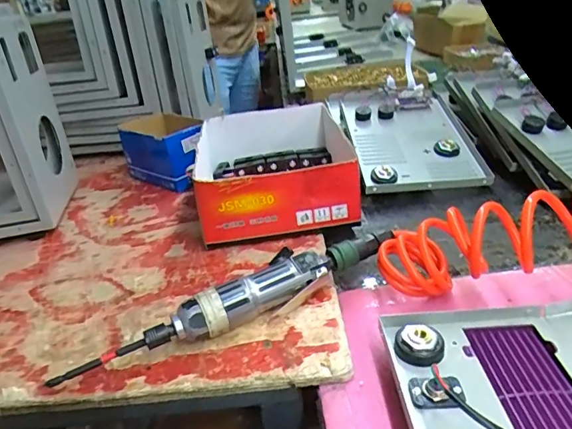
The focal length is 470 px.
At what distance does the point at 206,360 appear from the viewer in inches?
16.23

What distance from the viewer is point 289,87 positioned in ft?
4.16

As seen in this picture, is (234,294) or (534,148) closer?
(234,294)

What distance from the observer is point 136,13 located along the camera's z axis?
0.69 meters

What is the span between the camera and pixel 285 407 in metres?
0.43

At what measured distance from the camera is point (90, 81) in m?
0.93

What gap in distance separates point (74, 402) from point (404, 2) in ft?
8.49

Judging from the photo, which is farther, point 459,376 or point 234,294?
point 234,294

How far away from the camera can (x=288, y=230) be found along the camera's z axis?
57.5cm

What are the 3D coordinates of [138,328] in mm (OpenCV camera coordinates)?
(-148, 114, 465)

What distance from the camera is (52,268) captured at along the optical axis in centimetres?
60.1

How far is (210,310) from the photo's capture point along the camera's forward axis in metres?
0.42

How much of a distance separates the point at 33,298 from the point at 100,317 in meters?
0.12

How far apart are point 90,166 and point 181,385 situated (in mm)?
748

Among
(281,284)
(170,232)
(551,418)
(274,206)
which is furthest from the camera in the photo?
(170,232)

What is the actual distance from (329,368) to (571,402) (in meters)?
0.18

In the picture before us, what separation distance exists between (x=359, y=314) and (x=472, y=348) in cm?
11.2

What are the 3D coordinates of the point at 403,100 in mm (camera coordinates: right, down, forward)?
(213, -207, 843)

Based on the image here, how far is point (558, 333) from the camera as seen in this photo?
1.275ft

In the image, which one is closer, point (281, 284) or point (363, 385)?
point (363, 385)

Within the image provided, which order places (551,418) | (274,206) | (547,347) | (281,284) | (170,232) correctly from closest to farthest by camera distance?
(551,418), (547,347), (281,284), (274,206), (170,232)

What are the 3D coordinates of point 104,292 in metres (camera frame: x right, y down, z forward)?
(-0.207, 0.089, 0.532)

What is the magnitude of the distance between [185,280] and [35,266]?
0.23 meters
